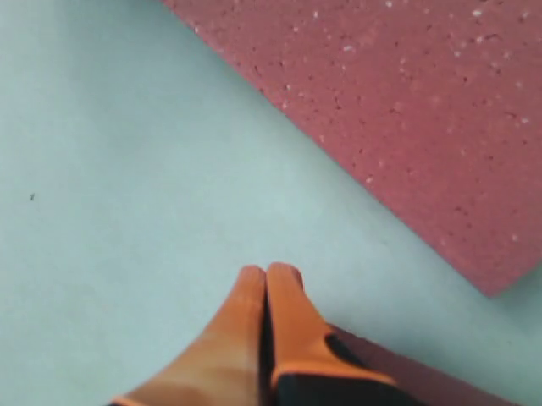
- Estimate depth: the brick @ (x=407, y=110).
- 13.3 centimetres
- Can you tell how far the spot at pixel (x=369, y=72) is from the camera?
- 13.3 centimetres
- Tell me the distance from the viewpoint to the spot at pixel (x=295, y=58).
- 13.6 centimetres
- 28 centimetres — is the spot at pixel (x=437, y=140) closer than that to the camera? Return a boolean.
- true
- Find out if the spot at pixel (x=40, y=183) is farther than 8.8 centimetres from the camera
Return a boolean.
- true
